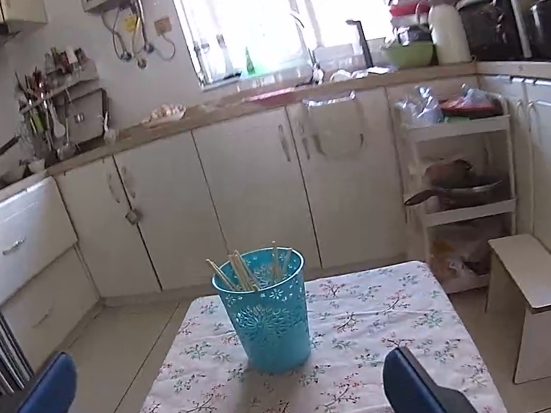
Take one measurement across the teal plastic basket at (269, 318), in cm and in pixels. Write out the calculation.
Actual size ≈ 19.2 cm
Edges: (249, 252), (301, 364)
Apparent size = √((301 − 249)² + (364 − 252)²) = 123 px
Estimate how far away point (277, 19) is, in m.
1.637
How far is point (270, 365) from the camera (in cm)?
54.3
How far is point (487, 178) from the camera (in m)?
1.005
